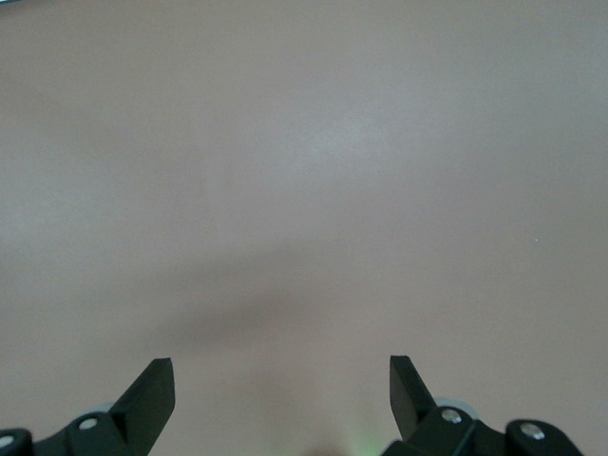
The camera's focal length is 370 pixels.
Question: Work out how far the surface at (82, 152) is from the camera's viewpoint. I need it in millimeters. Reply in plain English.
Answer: The depth of the surface at (82, 152) is 648 mm.

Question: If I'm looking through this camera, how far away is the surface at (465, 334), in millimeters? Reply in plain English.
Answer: The camera sees the surface at (465, 334) at a depth of 693 mm.

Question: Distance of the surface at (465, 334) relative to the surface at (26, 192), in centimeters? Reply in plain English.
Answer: The distance of the surface at (26, 192) from the surface at (465, 334) is about 84.9 cm.

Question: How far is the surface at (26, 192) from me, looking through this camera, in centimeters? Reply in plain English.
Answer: Relative to the camera, the surface at (26, 192) sits at a depth of 65.5 cm.

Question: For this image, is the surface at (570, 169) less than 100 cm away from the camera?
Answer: yes

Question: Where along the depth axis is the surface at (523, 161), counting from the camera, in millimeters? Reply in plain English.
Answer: Measured from the camera, the surface at (523, 161) is 657 mm away.

